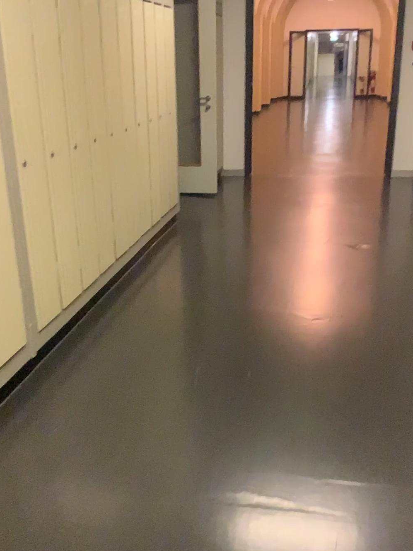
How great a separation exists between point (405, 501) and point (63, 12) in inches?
107

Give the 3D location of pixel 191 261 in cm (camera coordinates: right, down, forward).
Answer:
(-11, -10, 482)

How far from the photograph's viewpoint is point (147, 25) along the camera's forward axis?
16.0ft

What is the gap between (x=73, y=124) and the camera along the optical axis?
349 cm

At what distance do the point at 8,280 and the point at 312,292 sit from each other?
6.48 feet

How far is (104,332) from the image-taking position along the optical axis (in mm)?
3544

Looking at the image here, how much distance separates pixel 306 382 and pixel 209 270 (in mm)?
1738

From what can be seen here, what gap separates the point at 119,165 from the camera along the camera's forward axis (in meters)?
4.29

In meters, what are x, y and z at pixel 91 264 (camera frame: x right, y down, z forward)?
(-0.67, -0.06, 3.86)

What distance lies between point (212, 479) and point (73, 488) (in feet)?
1.60

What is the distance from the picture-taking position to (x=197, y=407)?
2.79m

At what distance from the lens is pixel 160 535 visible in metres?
2.03

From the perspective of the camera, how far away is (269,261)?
4753 millimetres

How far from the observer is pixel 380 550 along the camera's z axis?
1.95 meters

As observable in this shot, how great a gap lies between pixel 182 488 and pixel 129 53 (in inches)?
122

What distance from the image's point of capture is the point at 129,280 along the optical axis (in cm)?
440

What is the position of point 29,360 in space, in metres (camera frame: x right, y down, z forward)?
(-0.84, 0.41, 3.15)

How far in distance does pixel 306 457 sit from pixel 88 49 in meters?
2.49
